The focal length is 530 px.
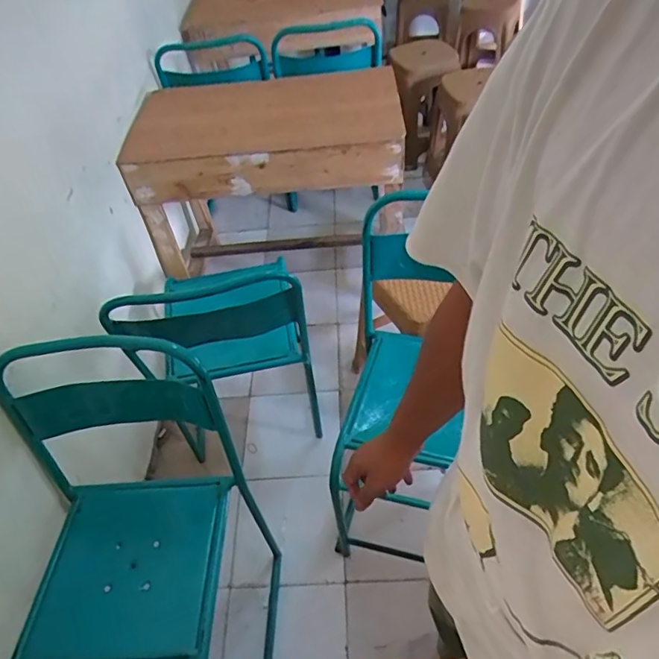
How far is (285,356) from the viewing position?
1.269m

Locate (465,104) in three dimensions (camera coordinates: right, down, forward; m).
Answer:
(0.528, -0.871, 2.043)

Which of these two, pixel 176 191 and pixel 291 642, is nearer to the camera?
pixel 291 642

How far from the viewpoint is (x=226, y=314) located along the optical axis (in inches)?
41.48

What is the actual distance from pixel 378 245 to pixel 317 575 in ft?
2.737

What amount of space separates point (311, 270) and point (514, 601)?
5.543 feet

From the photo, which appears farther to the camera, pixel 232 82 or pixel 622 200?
pixel 232 82

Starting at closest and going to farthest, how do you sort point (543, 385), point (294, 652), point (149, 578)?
point (543, 385)
point (149, 578)
point (294, 652)

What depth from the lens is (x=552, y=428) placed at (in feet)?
0.950

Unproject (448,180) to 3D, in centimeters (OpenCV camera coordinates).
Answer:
(8.7, -10.9, 38.3)

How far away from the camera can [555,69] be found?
0.259 m

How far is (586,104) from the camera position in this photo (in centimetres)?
24.3

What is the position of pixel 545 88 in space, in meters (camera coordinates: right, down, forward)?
(0.109, -0.122, 0.267)

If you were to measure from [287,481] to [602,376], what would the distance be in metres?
1.321

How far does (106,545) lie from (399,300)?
0.838 meters

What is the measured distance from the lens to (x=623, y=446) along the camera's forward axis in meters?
0.240

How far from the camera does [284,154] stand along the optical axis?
1414mm

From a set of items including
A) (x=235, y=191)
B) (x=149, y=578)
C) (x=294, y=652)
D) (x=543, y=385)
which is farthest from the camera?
(x=235, y=191)

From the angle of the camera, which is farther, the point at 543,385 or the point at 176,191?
the point at 176,191

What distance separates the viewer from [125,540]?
1.034 m

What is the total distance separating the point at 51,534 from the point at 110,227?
2.387ft

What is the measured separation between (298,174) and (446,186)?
43.73 inches

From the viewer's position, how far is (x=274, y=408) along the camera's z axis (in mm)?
1656
